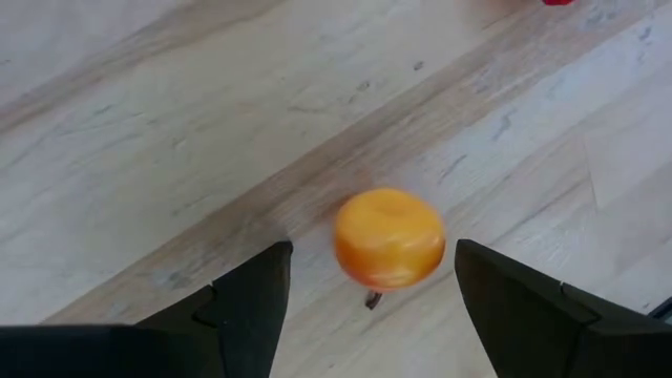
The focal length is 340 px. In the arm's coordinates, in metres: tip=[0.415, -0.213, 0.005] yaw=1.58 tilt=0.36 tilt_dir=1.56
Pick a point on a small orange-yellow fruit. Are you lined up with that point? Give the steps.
Small orange-yellow fruit: pixel (389, 227)
Spot straight below the gripper: (370, 251)
Error right in the image: about 0.000 m
Error up in the image: about 0.015 m
Image right, in the arm's axes = (cos(yaw), sin(yaw)) = (cos(1.58), sin(1.58)) = (-0.009, 1.000)
Image up, in the arm's axes = (-sin(yaw), cos(yaw)) = (-1.000, -0.009)
Move = error right * image right + error up * image up = 0.000 * (-0.009, 1.000) + 0.015 * (-1.000, -0.009) = (-0.015, 0.000) m
New position = tip + move = (0.415, -0.213) + (-0.015, 0.000) = (0.400, -0.213) m
Distance to move = sqrt((-0.015)^2 + 0.000^2) = 0.015 m
Lined up (within 0.02 m)? 0.015 < 0.02, so yes
